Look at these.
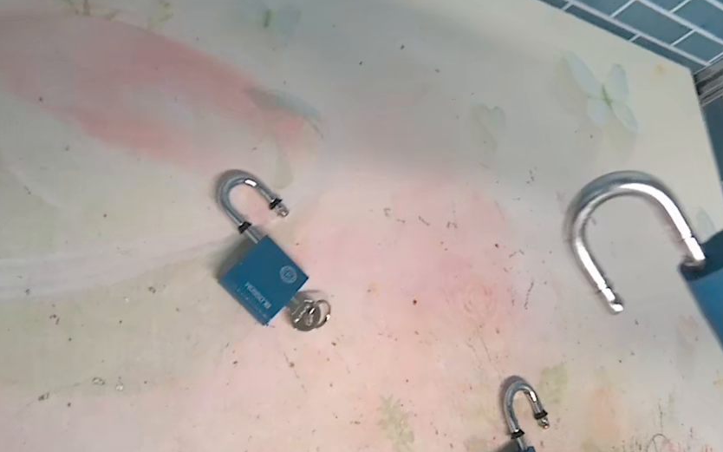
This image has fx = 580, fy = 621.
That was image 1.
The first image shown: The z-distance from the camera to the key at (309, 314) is 14.5 inches.
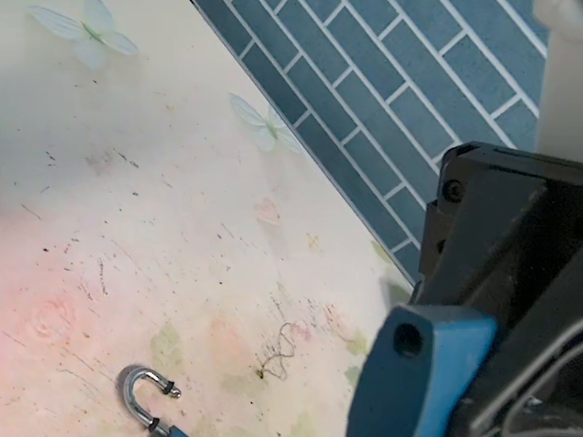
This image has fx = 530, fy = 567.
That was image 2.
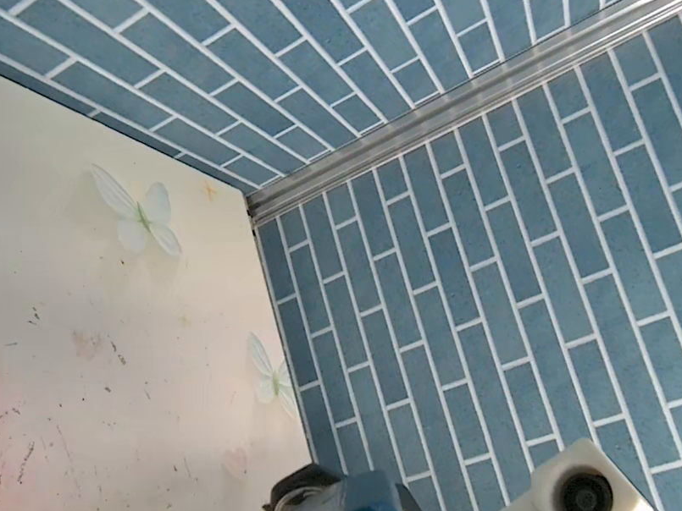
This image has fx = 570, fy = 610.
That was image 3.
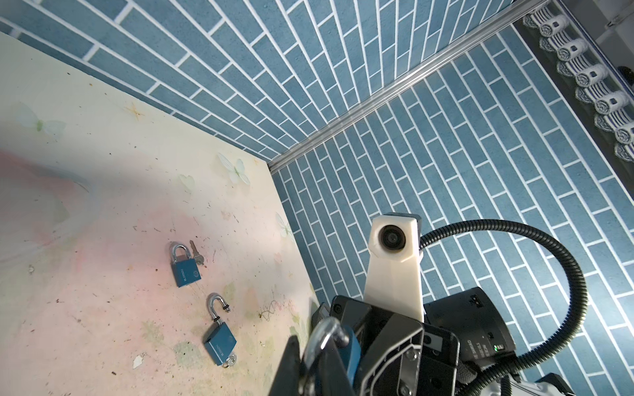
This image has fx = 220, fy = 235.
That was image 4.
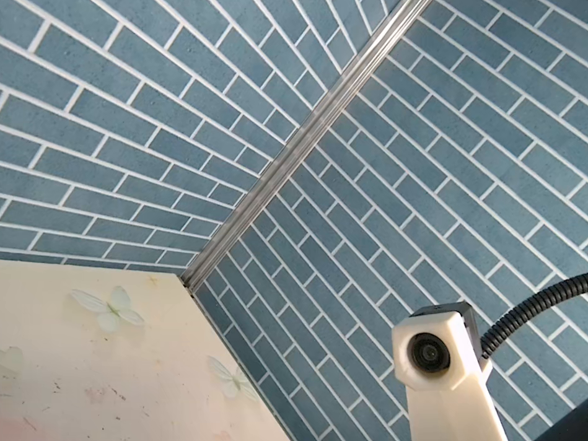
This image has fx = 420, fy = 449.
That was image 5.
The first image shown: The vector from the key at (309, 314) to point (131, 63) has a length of 6.6 inches.
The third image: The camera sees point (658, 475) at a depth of 23.7 inches.
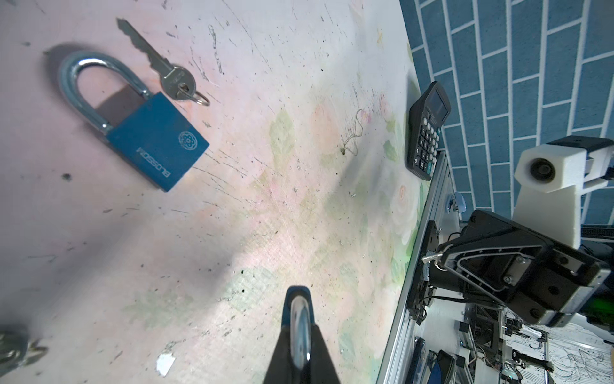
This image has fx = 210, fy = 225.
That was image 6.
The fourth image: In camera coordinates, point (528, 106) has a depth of 24.0 inches.
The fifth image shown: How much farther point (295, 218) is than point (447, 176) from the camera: 4.6 inches.
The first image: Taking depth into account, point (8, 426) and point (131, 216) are 4.1 inches apart.
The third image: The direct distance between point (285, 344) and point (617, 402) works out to 17.8 inches.
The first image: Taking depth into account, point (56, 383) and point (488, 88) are 14.6 inches apart.
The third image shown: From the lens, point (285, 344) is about 32.8 inches away.
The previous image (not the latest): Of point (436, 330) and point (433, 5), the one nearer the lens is point (436, 330).
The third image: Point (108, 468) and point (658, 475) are 22.4 inches apart.
